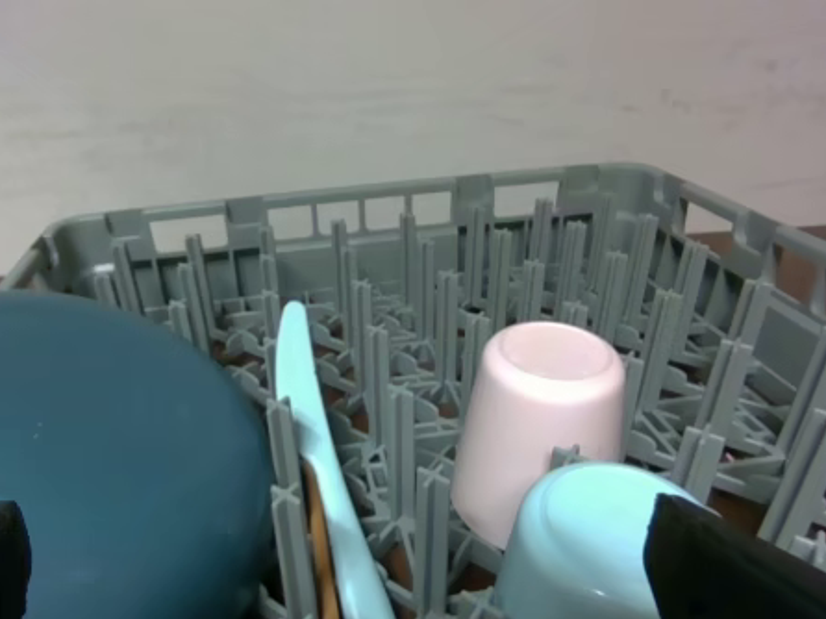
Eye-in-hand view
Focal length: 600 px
Camera-to-pink cup @ (545, 399) range?
=> roughly 23.1 centimeters
Say whether the arm needs to shift left or right to align with the pink cup @ (545, 399).
=> right
